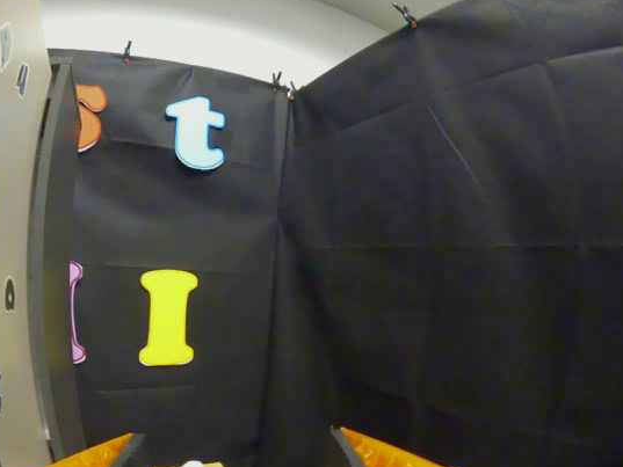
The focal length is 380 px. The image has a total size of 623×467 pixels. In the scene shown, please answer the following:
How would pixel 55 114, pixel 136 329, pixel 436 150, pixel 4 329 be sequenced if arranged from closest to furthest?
pixel 4 329 → pixel 55 114 → pixel 436 150 → pixel 136 329

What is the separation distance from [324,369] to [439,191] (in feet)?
2.151

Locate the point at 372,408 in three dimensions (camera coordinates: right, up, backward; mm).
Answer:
(177, -493, -846)

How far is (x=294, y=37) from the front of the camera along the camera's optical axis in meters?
1.406

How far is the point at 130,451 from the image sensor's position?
10.7cm

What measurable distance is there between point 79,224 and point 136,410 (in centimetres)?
66.9

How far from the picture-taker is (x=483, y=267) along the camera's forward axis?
66.0cm

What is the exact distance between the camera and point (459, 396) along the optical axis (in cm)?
65.2

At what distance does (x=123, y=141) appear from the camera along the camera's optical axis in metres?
0.956

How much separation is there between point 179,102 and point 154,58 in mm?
218

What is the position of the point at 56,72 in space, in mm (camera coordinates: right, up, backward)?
(-360, 294, -416)

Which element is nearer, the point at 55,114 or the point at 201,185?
the point at 55,114

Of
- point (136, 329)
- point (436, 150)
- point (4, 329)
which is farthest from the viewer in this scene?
point (136, 329)

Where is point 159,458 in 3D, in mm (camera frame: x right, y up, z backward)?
(-470, -850, -949)

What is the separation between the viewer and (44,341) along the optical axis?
382mm

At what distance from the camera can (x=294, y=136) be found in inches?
49.79

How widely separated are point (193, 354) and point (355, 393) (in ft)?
1.733

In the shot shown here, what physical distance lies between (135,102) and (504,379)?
123.1 cm

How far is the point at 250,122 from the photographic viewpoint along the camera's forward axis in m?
1.227

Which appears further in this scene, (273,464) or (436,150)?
(273,464)

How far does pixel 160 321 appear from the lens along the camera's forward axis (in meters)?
1.013

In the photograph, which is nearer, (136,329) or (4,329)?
(4,329)

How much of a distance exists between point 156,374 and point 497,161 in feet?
3.611
